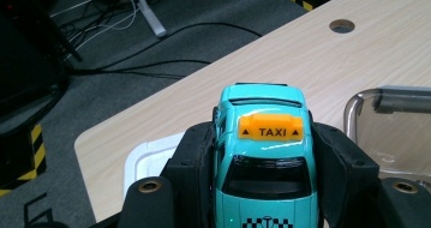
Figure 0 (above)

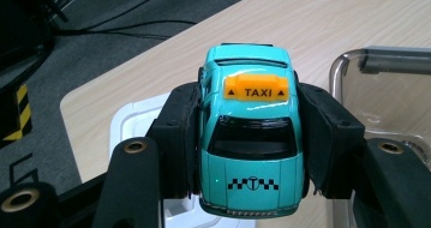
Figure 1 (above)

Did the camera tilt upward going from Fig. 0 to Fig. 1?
No.
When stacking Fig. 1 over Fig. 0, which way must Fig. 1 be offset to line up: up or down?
Down.
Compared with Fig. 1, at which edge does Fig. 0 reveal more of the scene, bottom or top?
Top.
